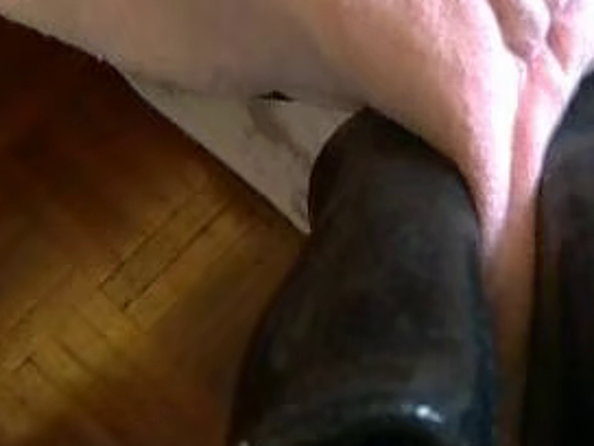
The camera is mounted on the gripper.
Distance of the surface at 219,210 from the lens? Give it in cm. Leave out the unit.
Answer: 71
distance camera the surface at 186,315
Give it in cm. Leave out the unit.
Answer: 71
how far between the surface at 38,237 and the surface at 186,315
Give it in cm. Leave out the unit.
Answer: 13
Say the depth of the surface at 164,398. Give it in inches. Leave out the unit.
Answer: 28
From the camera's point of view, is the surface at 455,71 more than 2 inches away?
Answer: yep
